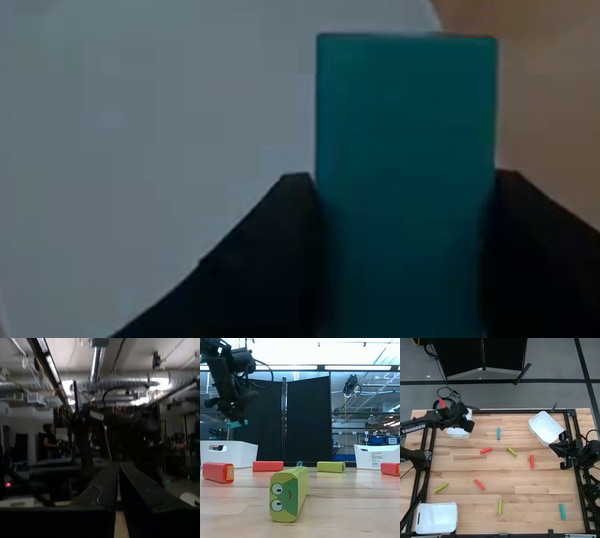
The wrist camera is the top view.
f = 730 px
Input: Taking the teal block @ (x=404, y=207) as the reference, how far behind it is the white tray @ (x=133, y=83) in depth?
Output: 16.6 cm
Input: Taking the surface at (x=446, y=194) as the reference, how far behind it is the surface at (x=462, y=16) in depth?
Output: 15.9 cm
Input: Taking the surface at (x=372, y=240) as the reference, how far behind it is the surface at (x=574, y=191) in depth?
Output: 14.6 cm
Input: Taking the surface at (x=352, y=182) as the reference, how far behind it is the surface at (x=191, y=50) in depth?
Output: 16.5 cm
Input: distance from camera to the surface at (x=594, y=117)?
Output: 24.6 cm
Input: How much distance lies between the white tray @ (x=133, y=83) and the surface at (x=352, y=182), point to point?
Output: 18.1 cm
Input: What's the straight distance from the surface at (x=191, y=50) over to the surface at (x=462, y=16)?
Output: 10.0 cm
